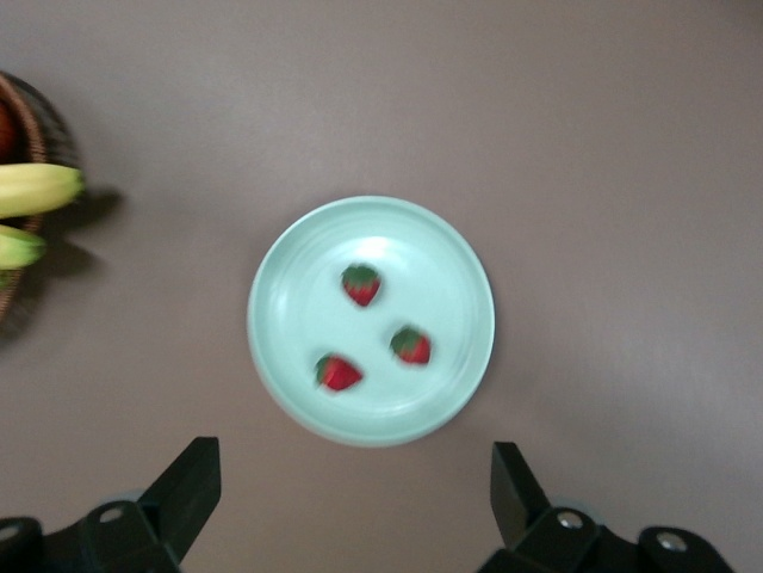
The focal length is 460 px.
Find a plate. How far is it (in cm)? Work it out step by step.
Position in the image: (459, 281)
Edges: (371, 196), (371, 445)
Size in pixels = 445 - 196 = 249 px
Actual size ≈ 20.3 cm
Depth = focal length * actual size / size in pixels = 460 * 20.3 / 249 = 37.5 cm
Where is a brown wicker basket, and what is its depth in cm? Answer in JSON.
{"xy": [28, 121], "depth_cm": 37.6}
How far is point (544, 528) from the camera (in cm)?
10.2
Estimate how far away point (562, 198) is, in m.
0.372
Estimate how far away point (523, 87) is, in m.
0.368
